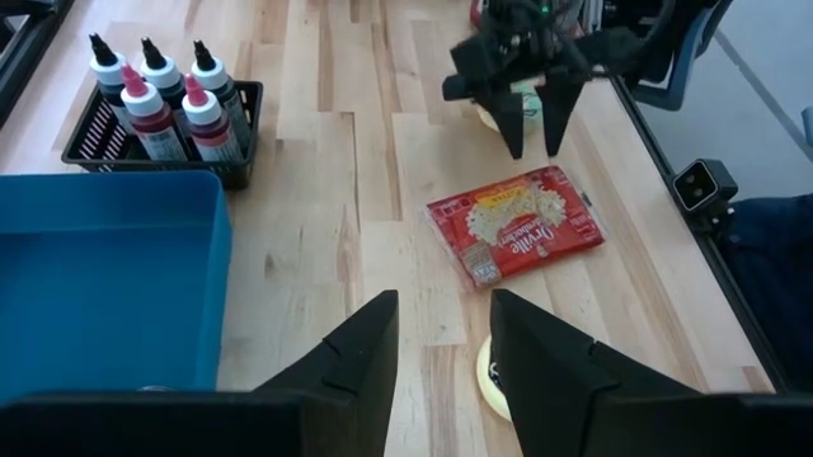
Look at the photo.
(1) quick one: x, y, z of the small dark bottle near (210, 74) from the camera in centimeters? axes x right, y down, z forward.
Solution: [-17.3, -13.7, 35.3]
